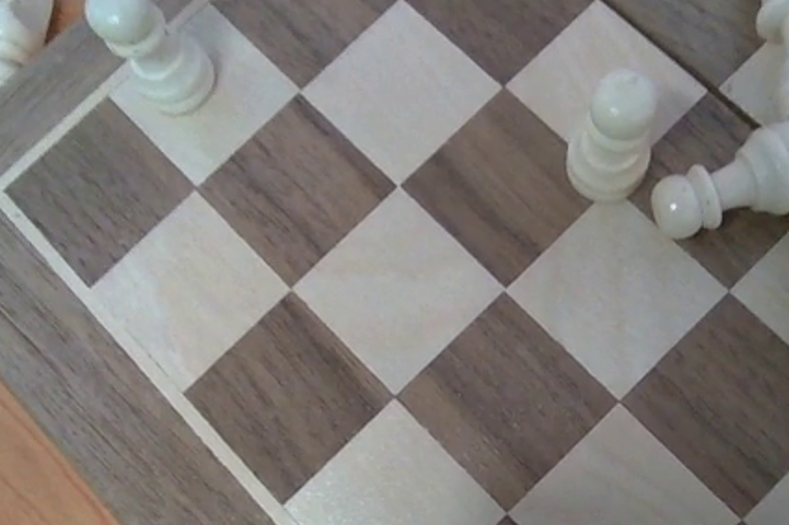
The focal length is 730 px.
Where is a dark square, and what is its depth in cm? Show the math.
Position in the image: (103, 186)
Edges: (47, 239), (151, 141)
Size in the image = √((151 - 47)² + (239 - 141)²) = 143 px
Physical size ≈ 3.0 cm
Distance = focal length × physical size / size in the image = 730 × 3.0 / 143 = 15.3 cm
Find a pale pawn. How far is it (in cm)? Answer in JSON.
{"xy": [771, 177], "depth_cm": 12.8}
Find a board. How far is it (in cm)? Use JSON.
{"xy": [322, 320], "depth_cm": 14.4}
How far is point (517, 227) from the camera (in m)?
0.143
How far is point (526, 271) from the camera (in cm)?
14.2
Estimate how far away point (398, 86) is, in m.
0.150
